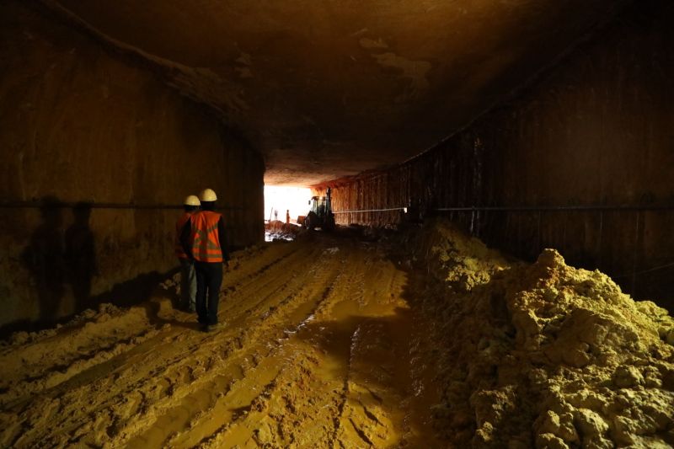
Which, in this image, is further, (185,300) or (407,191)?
(407,191)

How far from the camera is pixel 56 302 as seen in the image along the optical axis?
4.23 metres

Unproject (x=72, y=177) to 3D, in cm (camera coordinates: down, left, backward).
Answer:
(-65, 366, -447)

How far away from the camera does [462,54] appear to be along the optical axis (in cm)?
499

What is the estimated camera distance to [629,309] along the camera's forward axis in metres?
2.70

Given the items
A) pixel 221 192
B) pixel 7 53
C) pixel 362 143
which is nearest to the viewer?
pixel 7 53

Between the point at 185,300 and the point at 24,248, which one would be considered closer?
the point at 24,248

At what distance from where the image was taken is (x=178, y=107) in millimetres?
6531

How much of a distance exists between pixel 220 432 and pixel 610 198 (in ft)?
16.7

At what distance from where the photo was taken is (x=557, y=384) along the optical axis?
2.12 metres

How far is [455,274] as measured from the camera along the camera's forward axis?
17.0 ft

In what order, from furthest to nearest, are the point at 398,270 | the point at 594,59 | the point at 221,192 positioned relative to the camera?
the point at 221,192 → the point at 398,270 → the point at 594,59

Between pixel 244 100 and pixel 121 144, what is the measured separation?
2.76m

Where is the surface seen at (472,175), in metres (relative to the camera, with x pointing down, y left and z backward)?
(-1.22, -3.39, -8.08)

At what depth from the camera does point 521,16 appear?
411 centimetres

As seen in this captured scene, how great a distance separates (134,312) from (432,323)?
4.25 m

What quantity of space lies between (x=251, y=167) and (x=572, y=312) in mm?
10073

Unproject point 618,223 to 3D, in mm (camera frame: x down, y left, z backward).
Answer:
(-11, -3540, -4051)

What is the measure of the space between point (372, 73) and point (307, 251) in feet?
17.3

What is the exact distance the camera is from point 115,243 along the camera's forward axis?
514cm

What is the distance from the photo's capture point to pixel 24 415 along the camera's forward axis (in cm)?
258

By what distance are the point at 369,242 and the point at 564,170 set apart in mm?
7108
